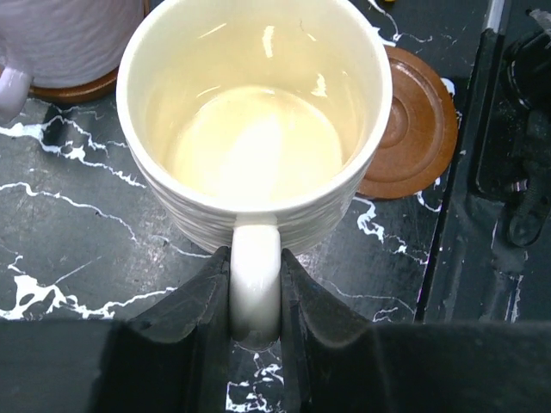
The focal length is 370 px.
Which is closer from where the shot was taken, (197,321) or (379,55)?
(197,321)

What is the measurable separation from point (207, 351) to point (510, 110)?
11.50 inches

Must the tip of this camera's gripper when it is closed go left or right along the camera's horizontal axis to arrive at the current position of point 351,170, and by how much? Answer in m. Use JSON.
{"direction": "right", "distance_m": 0.031}

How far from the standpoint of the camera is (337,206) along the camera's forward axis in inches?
5.02

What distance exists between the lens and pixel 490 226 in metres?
0.27

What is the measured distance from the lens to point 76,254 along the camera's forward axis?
22.3cm

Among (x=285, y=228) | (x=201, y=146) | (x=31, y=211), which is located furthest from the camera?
(x=31, y=211)

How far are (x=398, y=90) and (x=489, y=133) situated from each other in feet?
0.25

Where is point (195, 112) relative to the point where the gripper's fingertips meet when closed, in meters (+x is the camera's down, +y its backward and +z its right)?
(-0.061, -0.017, -0.028)

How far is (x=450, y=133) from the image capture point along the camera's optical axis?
26.3 centimetres

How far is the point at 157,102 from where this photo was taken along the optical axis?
14.2cm

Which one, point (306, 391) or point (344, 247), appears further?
point (344, 247)

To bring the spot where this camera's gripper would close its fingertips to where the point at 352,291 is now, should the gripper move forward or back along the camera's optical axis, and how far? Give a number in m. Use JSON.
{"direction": "forward", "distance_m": 0.100}

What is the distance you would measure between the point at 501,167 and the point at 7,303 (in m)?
0.34

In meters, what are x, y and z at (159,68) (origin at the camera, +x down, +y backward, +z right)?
(-0.051, -0.137, -0.043)

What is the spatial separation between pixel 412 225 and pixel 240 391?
15.9 centimetres

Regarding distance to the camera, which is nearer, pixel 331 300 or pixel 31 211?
pixel 331 300

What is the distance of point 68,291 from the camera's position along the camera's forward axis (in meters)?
0.22

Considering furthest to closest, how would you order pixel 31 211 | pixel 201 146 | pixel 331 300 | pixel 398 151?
pixel 398 151 > pixel 31 211 > pixel 201 146 > pixel 331 300

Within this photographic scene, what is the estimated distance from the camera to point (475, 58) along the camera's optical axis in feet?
0.95

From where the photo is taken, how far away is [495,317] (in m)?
0.26

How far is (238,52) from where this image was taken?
15.7 centimetres

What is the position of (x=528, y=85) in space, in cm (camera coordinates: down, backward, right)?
(-8.6, -26.9, 17.9)

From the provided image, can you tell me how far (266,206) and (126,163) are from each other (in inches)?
6.17

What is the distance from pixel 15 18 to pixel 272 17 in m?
0.12

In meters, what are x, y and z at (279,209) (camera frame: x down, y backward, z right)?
(0.001, -0.112, 0.001)

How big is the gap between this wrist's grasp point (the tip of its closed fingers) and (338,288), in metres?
0.12
